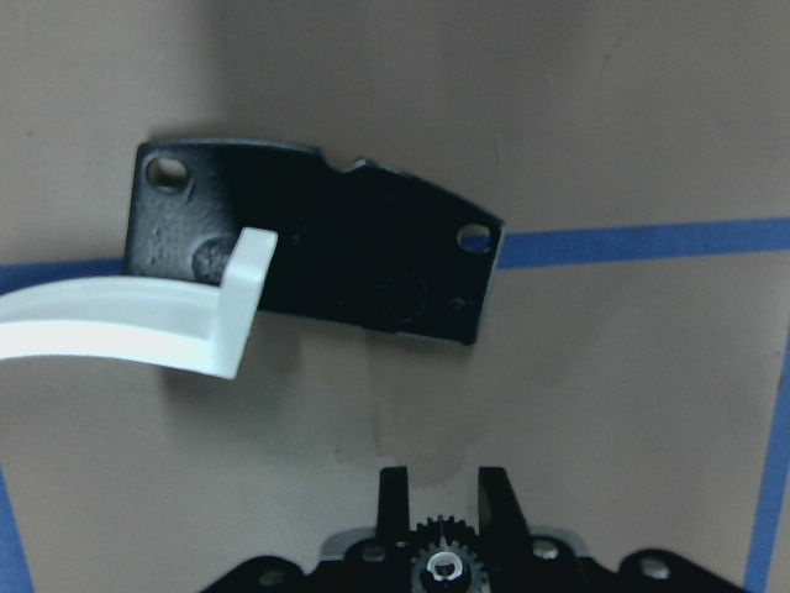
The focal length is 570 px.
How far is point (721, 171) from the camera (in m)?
0.161
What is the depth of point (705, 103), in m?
0.154
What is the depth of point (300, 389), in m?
0.159
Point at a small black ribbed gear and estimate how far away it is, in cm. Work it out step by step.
Position in the image: (440, 536)
Edge pixels: (416, 554), (477, 554)
Apparent size = 477 − 416 = 61 px
Real size ≈ 1.5 cm
Depth = focal length × real size ÷ apparent size = 570 × 1.5 ÷ 61 = 14.0 cm
